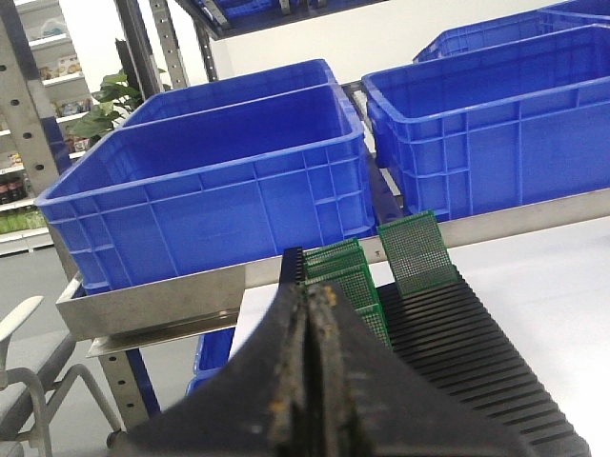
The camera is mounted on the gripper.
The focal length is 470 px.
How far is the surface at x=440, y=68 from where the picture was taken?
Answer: Around 83.4 cm.
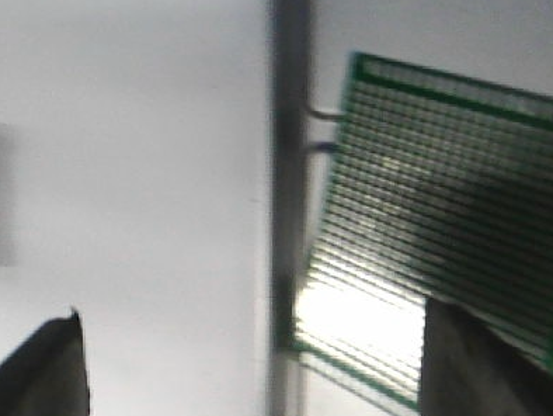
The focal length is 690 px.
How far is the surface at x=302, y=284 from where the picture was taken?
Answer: Around 18.0 cm.
